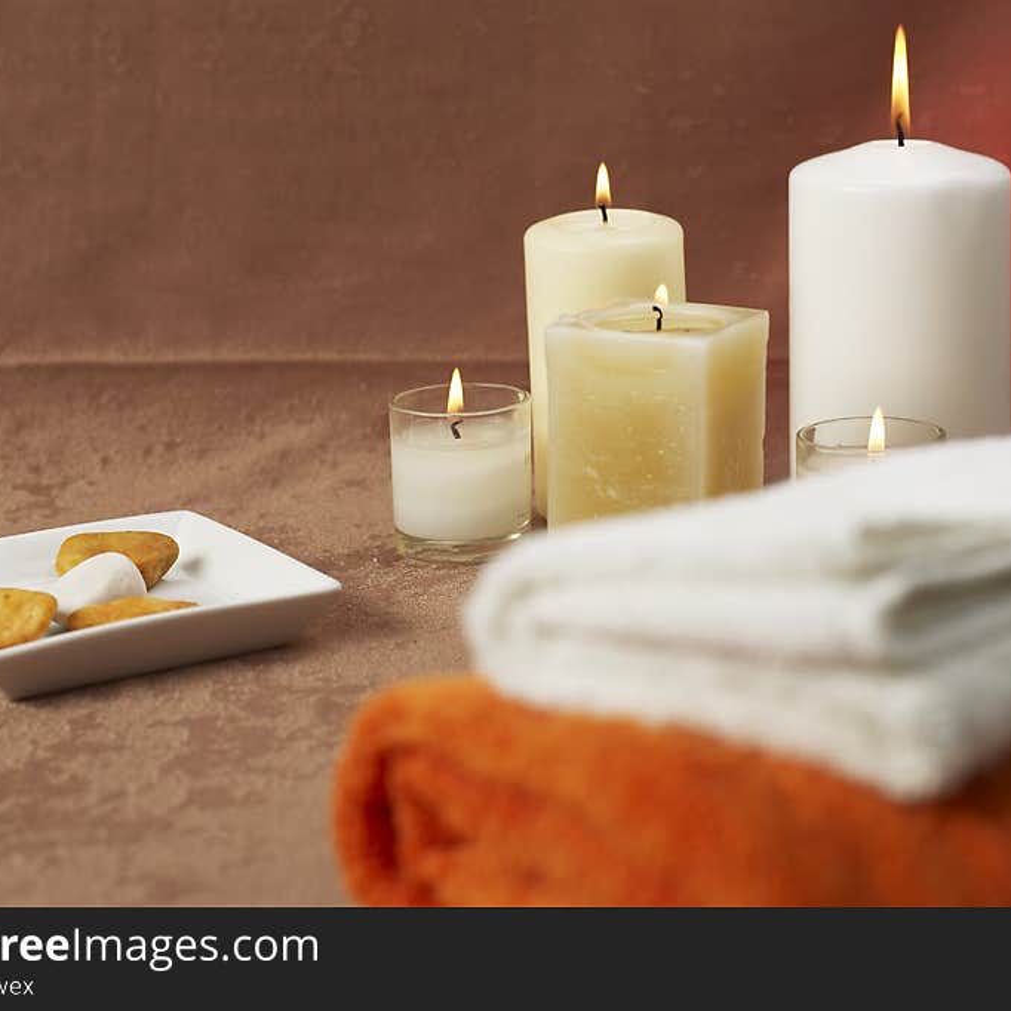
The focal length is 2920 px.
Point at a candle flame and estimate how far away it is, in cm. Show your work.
Location: (900, 88)
Edge pixels: (900, 25), (902, 135)
Apparent size = sqrt((902 - 900)^2 + (135 - 25)^2) = 110 px
Real size: about 3.9 cm
Depth = focal length * real size / apparent size = 2920 * 3.9 / 110 = 103.5 cm
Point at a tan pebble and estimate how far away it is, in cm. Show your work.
Location: (123, 611)
Edge pixels: (70, 620), (194, 604)
Apparent size = sqrt((194 - 70)^2 + (620 - 604)^2) = 125 px
Real size: about 4.0 cm
Depth = focal length * real size / apparent size = 2920 * 4.0 / 125 = 93.4 cm
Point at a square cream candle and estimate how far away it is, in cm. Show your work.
Location: (652, 406)
Edge pixels: (549, 478), (765, 329)
Apparent size = sqrt((765 - 549)^2 + (478 - 329)^2) = 262 px
Real size: about 8.9 cm
Depth = focal length * real size / apparent size = 2920 * 8.9 / 262 = 99.2 cm
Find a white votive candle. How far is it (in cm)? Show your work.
Location: (460, 469)
Edge pixels: (451, 559), (469, 383)
Apparent size = sqrt((469 - 451)^2 + (559 - 383)^2) = 177 px
Real size: about 6.3 cm
Depth = focal length * real size / apparent size = 2920 * 6.3 / 177 = 103.9 cm
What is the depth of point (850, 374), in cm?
103.2
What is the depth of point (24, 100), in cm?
136.7
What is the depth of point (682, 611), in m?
0.696
